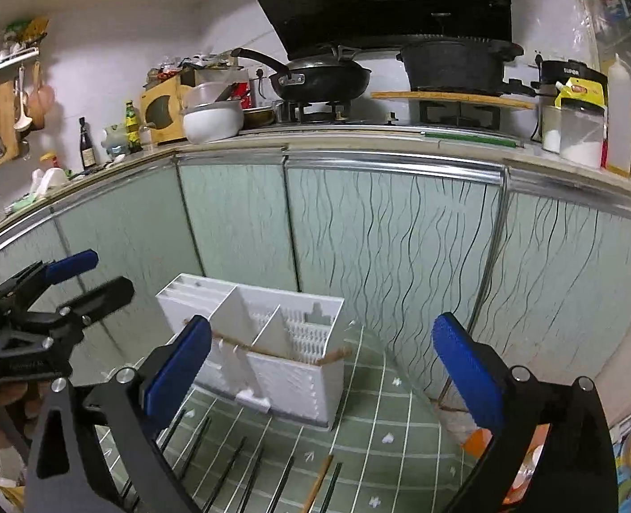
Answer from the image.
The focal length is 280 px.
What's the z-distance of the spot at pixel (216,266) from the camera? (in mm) 922 millimetres
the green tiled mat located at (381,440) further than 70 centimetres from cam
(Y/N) N
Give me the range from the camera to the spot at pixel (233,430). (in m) 0.329 metres
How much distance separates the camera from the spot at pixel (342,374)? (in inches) 13.4 inches
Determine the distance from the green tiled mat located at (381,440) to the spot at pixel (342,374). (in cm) 11.7 centimetres
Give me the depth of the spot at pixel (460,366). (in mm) 85 millimetres
